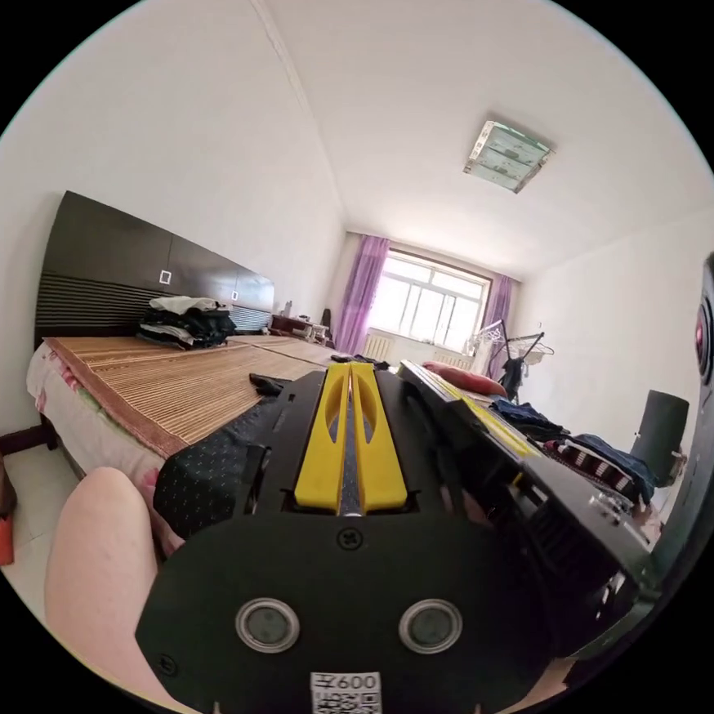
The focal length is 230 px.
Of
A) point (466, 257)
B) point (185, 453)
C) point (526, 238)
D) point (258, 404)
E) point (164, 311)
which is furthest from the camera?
point (466, 257)

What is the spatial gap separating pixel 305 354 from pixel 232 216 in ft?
3.696

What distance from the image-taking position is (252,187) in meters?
1.352

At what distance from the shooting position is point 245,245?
1.567 meters

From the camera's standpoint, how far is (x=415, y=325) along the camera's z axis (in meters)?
4.097

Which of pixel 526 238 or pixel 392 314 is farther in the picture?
pixel 392 314

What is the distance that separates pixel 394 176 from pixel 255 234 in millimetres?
1833

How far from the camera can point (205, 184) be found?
948 millimetres

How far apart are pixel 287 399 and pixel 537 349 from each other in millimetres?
3384

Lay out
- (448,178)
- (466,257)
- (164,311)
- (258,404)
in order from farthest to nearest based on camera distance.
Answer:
(466,257) > (448,178) > (164,311) > (258,404)

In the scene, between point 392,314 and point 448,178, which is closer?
point 448,178

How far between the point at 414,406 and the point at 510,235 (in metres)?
3.810

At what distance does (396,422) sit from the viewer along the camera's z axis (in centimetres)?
8.7

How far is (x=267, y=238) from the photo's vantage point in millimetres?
1817

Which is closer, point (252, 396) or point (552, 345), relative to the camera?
point (252, 396)

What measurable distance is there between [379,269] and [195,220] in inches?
129.78

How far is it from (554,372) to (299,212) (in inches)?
151.86

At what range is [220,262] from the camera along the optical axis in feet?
4.363

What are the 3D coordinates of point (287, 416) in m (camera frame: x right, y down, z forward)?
(-0.027, 0.023, 0.087)

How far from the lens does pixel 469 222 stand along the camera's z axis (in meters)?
2.733

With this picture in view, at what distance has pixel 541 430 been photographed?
2.177 feet

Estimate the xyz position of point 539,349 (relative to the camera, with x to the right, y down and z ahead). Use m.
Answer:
(2.400, -0.115, 2.482)

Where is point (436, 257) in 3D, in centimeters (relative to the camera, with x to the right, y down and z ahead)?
(149.2, -184.9, 395.1)
